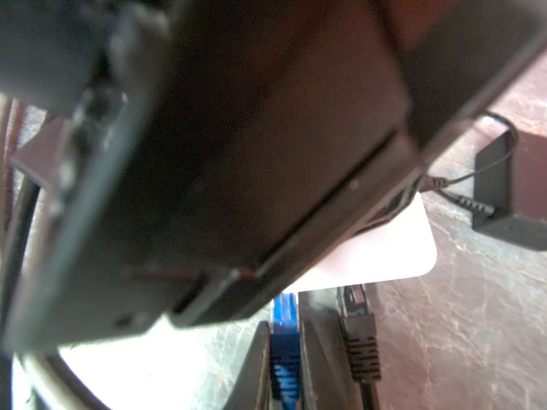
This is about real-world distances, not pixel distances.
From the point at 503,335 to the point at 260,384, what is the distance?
0.12 metres

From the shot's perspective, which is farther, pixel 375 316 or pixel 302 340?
pixel 375 316

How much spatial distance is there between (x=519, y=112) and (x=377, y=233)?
15.1 cm

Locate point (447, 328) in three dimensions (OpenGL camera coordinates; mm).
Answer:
(82, -54, -107)

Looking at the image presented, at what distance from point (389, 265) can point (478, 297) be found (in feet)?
0.21

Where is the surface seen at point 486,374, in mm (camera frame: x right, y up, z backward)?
(96, -72, -102)

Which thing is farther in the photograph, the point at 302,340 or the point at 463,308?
the point at 463,308

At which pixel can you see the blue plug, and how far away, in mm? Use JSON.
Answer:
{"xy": [286, 340], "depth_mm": 80}

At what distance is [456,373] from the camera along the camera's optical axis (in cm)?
10.2

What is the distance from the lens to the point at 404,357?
0.10m

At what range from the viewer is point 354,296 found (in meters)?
0.10

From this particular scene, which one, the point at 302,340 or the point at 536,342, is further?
the point at 536,342

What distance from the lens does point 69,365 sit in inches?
3.77

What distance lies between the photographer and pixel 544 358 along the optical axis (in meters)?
0.11

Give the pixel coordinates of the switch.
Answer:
(383, 248)

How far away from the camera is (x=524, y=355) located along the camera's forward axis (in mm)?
105

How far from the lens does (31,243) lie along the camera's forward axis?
0.11 m

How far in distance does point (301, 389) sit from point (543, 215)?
126mm

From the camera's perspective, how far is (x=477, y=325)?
10.8cm
